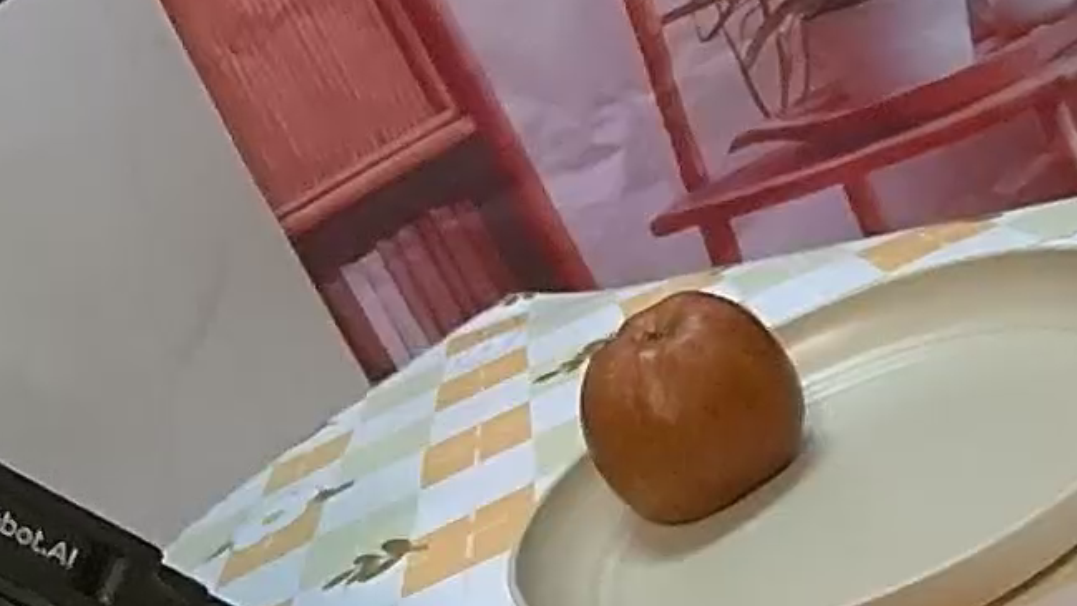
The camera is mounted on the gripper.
### For the brown apple at (697, 392) to end up at the plate at (983, 407), does it shift right or left?
right

### Compared with 0.11 metres, is the brown apple at (697, 392) wider? Write 1 for yes and 0 for no.
0

